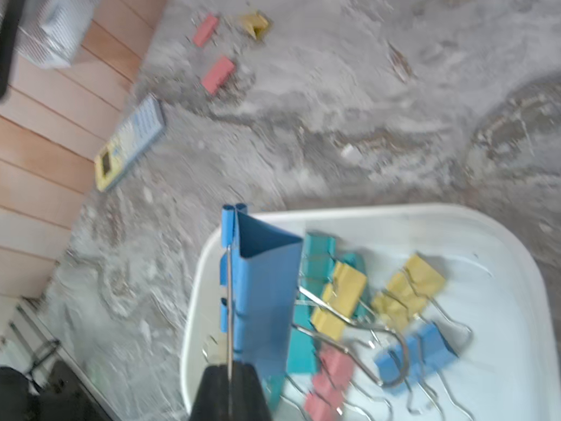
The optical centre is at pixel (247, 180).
Query: pos of the yellow clip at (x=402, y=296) relative to cam, x right, y down, z forward, in centimetres
Result: (12.7, 8.4, 26.9)
